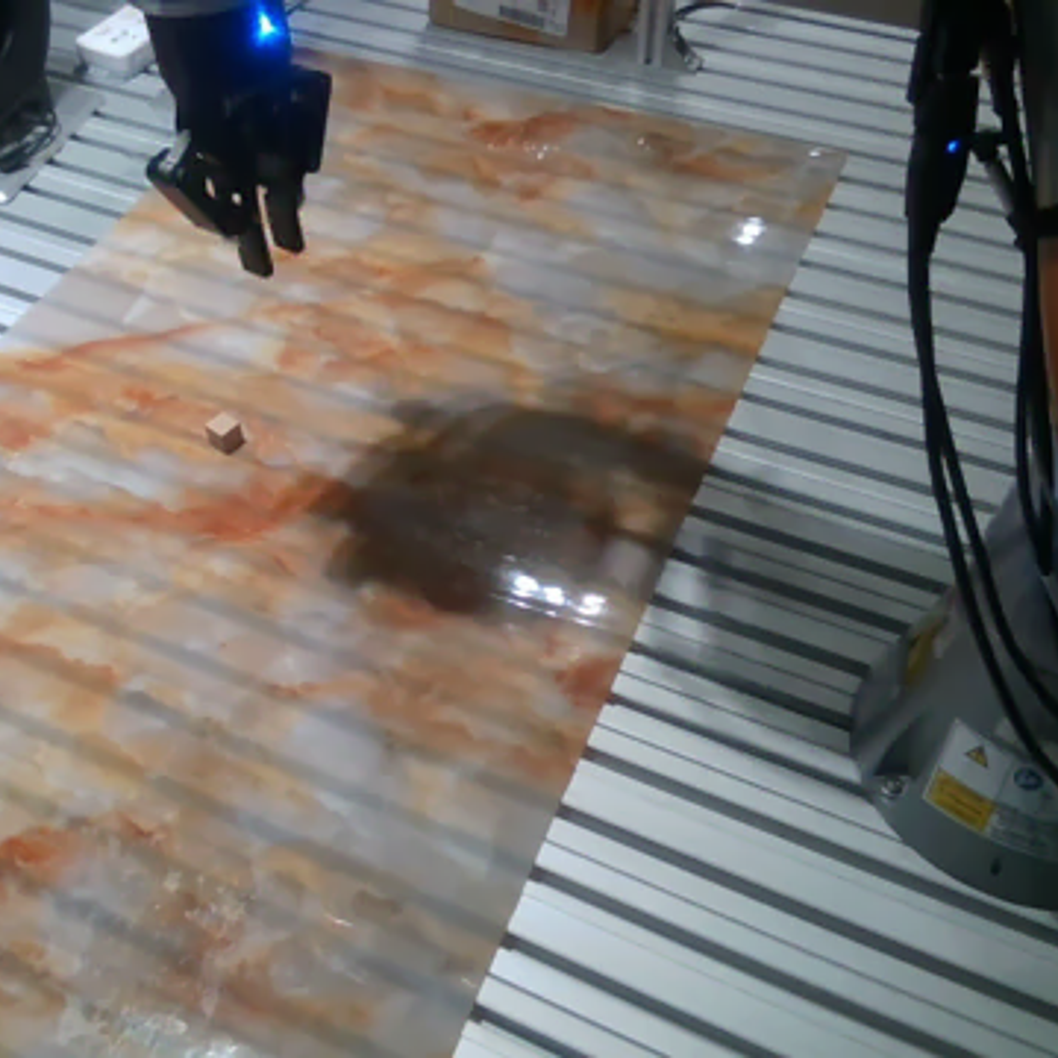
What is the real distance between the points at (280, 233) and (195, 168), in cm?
10.0
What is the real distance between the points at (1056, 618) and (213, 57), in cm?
51.4
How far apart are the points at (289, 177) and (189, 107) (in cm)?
8.8
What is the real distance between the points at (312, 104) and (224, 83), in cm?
9.4
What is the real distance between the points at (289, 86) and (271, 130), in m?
0.03
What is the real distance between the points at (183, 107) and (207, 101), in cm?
1.3
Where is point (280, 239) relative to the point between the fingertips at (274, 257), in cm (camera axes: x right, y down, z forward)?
0.3, -1.2, 0.7
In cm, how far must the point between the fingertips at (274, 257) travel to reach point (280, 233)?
1.6
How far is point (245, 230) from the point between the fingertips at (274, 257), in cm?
4.4
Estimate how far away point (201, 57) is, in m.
0.71
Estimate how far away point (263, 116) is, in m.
0.77
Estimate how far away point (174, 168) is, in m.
0.74
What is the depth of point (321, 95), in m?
0.80
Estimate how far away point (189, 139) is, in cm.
74.2
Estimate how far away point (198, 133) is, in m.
0.74
